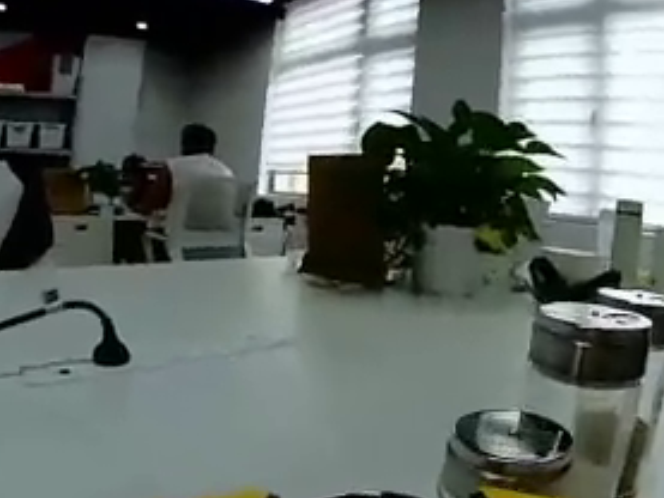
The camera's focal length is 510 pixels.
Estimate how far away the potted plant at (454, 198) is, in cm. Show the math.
True size ≈ 31.5 cm
Edge pixels: (381, 216), (546, 177)
Size in pixels = √((546 − 381)² + (216 − 177)²) = 170 px
Distance from the camera = focal length × true size ÷ size in pixels = 510 × 31.5 ÷ 170 = 94.5 cm
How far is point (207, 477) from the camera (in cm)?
25.9
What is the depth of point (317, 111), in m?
3.762
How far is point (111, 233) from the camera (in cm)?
250.7
